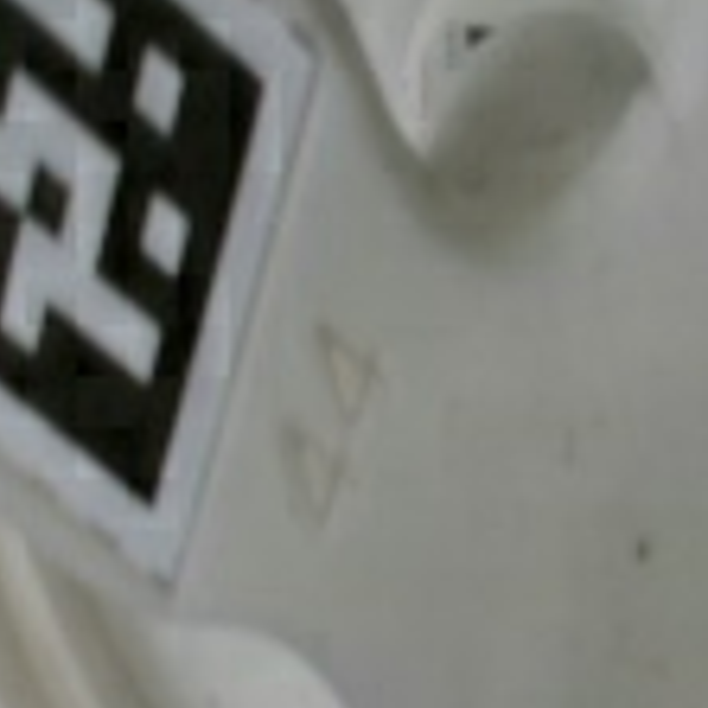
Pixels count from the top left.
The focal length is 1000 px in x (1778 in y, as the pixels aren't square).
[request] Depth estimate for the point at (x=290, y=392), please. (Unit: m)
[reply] around 0.077 m
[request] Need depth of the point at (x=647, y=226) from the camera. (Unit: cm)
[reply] around 7.3 cm
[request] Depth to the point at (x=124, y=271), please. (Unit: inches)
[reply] around 3.0 in
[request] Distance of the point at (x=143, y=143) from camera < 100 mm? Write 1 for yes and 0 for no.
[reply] 1
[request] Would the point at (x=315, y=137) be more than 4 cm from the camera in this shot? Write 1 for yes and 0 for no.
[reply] 1
